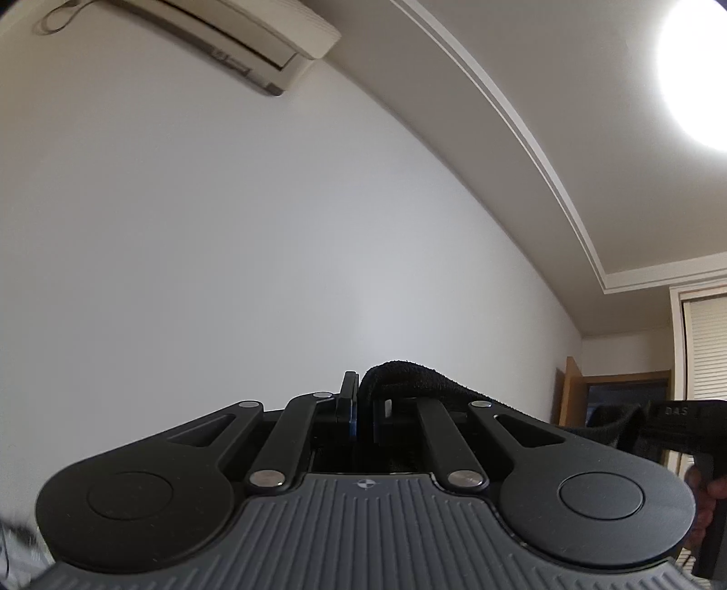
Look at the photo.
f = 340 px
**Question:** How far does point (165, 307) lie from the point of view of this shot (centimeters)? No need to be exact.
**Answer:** 63 cm

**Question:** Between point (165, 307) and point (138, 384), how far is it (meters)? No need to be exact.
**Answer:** 0.17 m

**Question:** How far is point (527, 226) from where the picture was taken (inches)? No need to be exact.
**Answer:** 62 in

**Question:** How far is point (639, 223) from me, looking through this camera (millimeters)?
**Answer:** 1408 mm

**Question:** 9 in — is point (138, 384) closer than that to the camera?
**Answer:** nope

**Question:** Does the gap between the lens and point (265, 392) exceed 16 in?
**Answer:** yep

